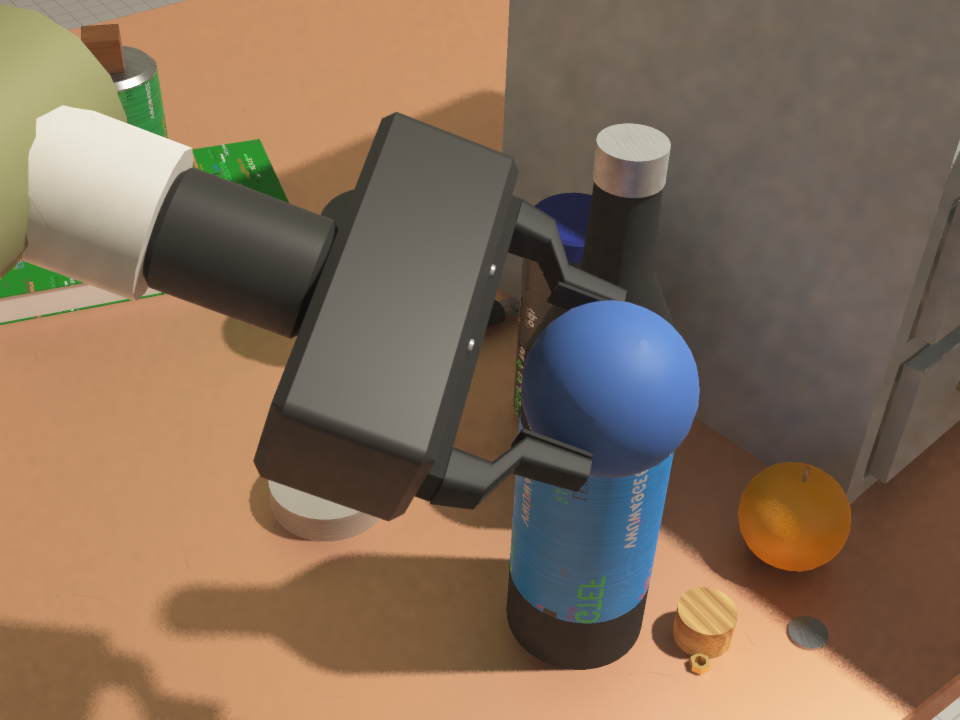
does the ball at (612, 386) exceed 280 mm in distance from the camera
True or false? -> True.
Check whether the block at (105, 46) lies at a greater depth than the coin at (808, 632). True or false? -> True.
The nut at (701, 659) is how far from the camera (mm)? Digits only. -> 668
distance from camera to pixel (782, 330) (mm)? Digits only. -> 728
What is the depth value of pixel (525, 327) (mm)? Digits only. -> 757
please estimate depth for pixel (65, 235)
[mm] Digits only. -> 411
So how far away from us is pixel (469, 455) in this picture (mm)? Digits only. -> 417
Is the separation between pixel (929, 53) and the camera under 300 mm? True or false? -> False.
